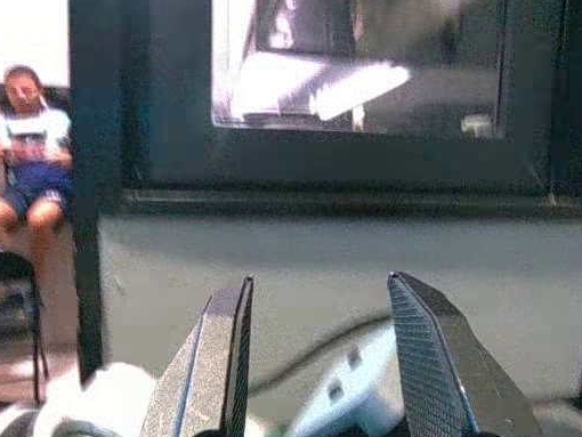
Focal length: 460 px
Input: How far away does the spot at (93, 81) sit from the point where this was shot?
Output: I'd estimate 497 mm.
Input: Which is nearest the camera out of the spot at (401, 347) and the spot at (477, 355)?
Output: The closer one is the spot at (477, 355).
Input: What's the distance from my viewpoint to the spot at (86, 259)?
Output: Roughly 526 mm from the viewpoint.
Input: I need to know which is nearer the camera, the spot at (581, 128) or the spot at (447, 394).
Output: The spot at (447, 394) sits closer.
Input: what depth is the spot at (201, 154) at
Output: 576 mm from the camera.
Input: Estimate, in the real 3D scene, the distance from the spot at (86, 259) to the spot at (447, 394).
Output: About 525 mm.
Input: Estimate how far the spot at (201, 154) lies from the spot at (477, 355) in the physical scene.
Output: I'd say 530 mm.
